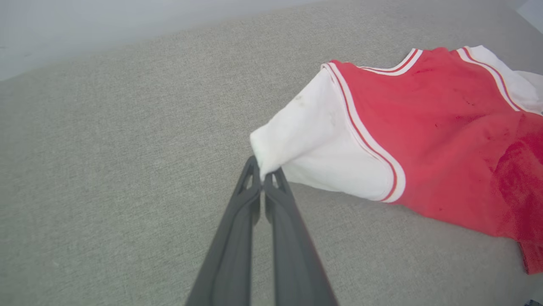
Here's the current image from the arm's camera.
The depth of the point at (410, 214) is 21.4 cm.
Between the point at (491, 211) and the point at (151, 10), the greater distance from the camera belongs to the point at (151, 10).
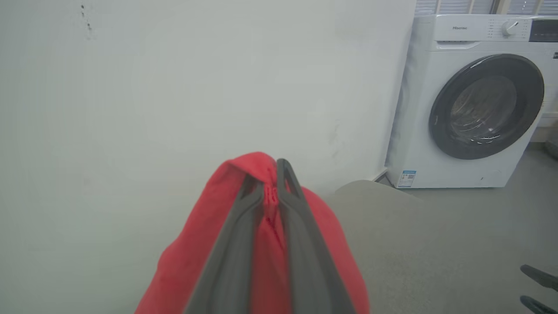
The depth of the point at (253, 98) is 54.0 cm.
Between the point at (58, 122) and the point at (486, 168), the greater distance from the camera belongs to the point at (486, 168).
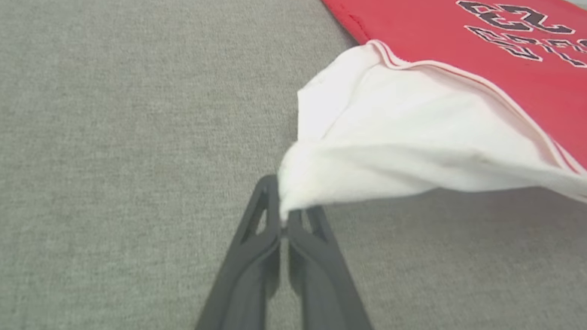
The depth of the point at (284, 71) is 24.1 cm.
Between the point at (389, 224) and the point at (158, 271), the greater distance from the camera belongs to the point at (389, 224).
